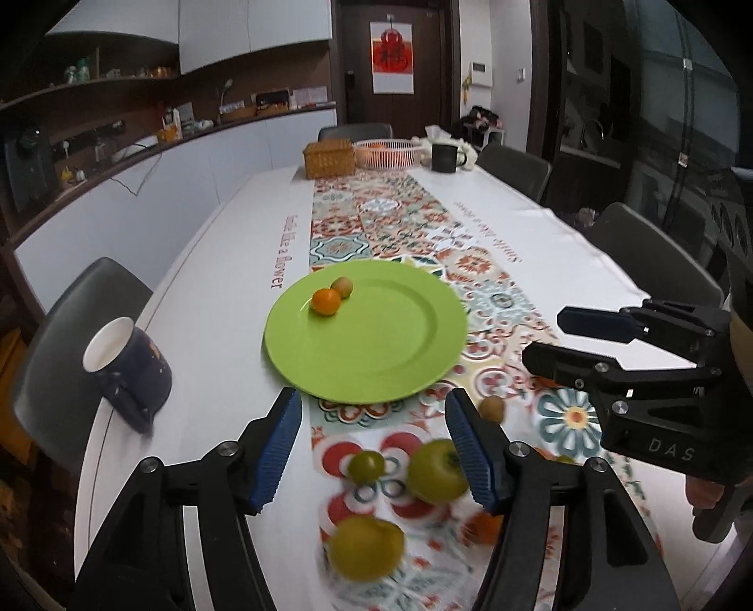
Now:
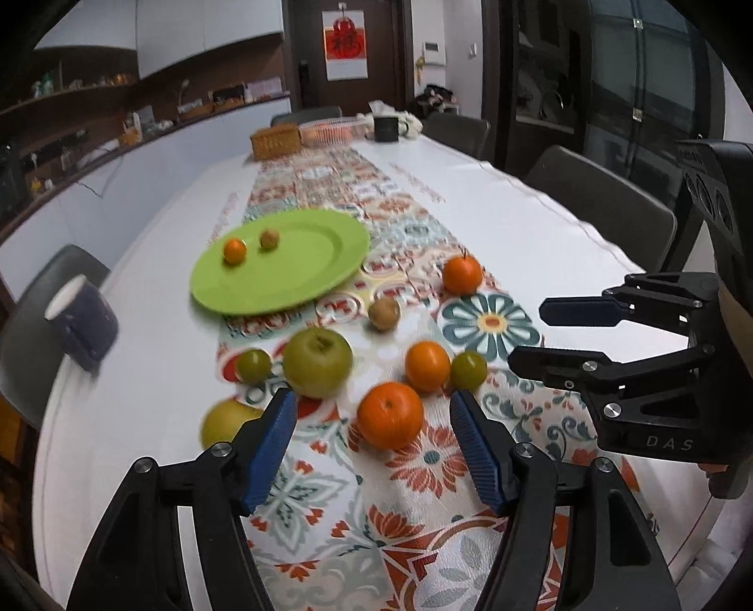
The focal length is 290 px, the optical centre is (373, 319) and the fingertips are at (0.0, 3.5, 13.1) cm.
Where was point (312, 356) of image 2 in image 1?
[444, 473]
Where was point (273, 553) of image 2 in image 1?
out of view
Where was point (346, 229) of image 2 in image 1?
[438, 298]
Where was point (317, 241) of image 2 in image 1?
[406, 306]
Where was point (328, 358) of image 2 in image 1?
[460, 476]
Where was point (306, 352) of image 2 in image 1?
[438, 469]
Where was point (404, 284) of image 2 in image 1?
[500, 371]
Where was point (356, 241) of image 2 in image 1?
[452, 316]
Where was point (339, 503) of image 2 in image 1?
[451, 590]
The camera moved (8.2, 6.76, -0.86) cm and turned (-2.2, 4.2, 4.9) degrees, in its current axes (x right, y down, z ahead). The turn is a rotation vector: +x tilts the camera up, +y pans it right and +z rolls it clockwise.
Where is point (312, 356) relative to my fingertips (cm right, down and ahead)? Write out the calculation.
Match in image 1: (444, 473)
Lens distortion: too large to triangulate
Estimated depth ≈ 17.8 cm
Right of the camera = (x − centre x) × depth ÷ focal length = (312 − 373) × 17.8 ÷ 290 = -3.7 cm
Down from the camera = (y − centre y) × depth ÷ focal length = (356 − 319) × 17.8 ÷ 290 = 2.3 cm
From the fingertips = (right, down, depth) − fingertips = (-3.7, 2.3, 17.8) − (0.0, 3.5, 13.1) = (-3.7, -1.2, 4.7) cm
Is that point where the fingertips would close? no
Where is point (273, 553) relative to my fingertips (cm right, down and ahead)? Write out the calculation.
Match in image 1: out of view, so can't triangulate
Estimated depth ≈ 12.3 cm
Right of the camera ≈ -6.0 cm
Down from the camera ≈ 14.0 cm
From the fingertips = (right, down, depth) − fingertips = (-6.0, 14.0, 12.3) − (0.0, 3.5, 13.1) = (-6.0, 10.5, -0.8) cm
Is that point where the fingertips would close? no
